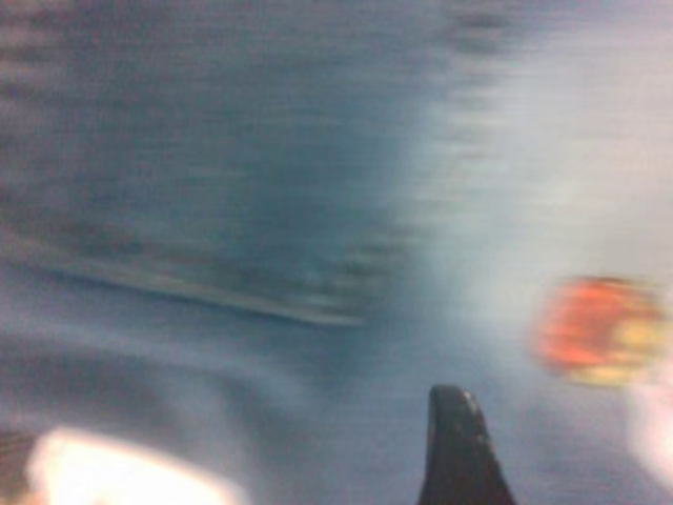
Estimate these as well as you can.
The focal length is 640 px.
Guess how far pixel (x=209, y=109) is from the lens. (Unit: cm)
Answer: 28.0 cm
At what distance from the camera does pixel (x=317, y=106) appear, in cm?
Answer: 24.2 cm
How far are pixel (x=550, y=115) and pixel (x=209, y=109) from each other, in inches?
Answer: 5.9 in
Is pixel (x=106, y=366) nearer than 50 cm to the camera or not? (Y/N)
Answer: Y
